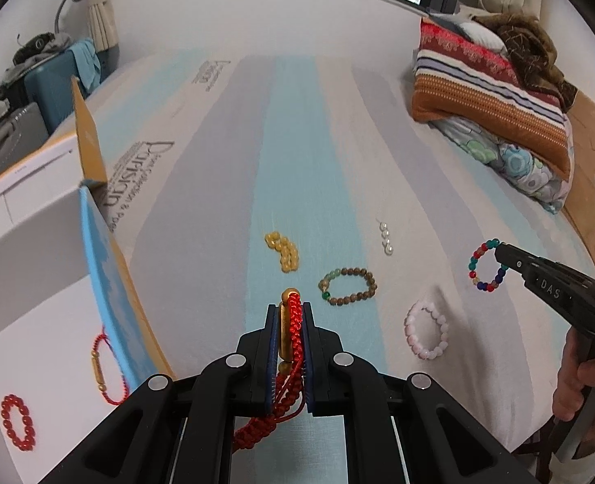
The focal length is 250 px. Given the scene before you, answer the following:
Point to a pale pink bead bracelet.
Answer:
(428, 330)

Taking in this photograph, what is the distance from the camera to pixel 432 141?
655mm

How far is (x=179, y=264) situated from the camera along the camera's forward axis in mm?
269

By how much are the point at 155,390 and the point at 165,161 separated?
434mm

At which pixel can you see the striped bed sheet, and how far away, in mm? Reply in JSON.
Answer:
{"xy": [216, 197], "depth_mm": 347}

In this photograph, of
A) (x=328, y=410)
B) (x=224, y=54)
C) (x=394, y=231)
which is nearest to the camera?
(x=328, y=410)

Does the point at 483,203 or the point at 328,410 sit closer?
the point at 328,410

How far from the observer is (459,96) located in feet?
1.901

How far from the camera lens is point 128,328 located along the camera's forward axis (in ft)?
0.460

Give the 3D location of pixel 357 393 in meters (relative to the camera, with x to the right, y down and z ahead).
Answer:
(0.017, 0.041, 0.059)

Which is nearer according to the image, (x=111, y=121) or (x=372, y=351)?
(x=372, y=351)

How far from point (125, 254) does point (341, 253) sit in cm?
27.6

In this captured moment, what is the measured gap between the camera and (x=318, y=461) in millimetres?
168

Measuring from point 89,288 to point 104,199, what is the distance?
16.7cm

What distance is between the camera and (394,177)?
1.528ft

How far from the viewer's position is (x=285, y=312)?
115 mm

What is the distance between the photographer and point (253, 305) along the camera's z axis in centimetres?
25.5

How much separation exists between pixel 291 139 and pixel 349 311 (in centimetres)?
36.8

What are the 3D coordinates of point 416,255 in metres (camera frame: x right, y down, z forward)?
(0.174, 0.019, 0.337)

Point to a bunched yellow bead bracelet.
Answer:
(283, 251)

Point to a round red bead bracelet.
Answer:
(18, 423)

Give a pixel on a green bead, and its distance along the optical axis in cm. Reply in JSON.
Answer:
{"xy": [347, 287], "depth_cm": 28.5}

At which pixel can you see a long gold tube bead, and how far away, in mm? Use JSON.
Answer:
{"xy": [285, 334], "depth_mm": 106}
